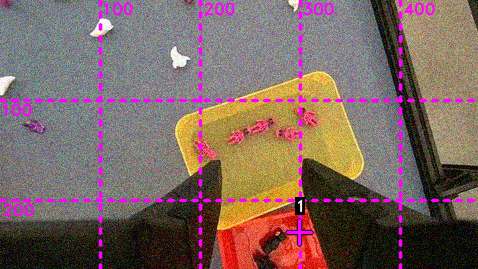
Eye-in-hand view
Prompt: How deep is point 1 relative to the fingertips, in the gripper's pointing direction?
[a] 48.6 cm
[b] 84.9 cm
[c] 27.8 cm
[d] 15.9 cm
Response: d

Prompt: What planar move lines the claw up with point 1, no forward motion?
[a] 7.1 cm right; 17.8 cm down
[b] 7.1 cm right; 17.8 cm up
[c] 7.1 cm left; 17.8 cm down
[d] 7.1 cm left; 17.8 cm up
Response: a

